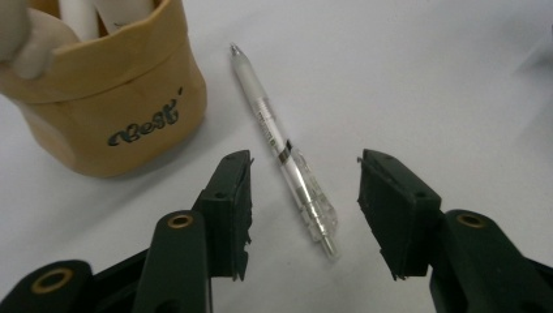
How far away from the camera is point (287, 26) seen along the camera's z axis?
215 mm

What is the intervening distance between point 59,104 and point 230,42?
128mm

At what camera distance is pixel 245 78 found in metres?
0.18

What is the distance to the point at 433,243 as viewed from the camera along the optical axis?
2.86 inches

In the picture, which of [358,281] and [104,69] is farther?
[358,281]

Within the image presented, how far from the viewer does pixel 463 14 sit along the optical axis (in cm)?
24.0

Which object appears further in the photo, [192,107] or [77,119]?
[192,107]

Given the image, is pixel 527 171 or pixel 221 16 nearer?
pixel 527 171

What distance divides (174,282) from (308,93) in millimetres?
155

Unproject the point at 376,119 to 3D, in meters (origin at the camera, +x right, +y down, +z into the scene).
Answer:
(0.063, -0.024, 0.181)

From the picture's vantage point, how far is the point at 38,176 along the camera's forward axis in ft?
0.48

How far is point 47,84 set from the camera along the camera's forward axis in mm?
89

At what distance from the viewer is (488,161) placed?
0.17 m

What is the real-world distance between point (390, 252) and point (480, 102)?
0.555 ft

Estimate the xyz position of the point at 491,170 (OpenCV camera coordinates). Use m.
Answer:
(0.129, 0.008, 0.170)

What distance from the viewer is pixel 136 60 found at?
101 mm

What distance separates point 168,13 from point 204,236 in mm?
84

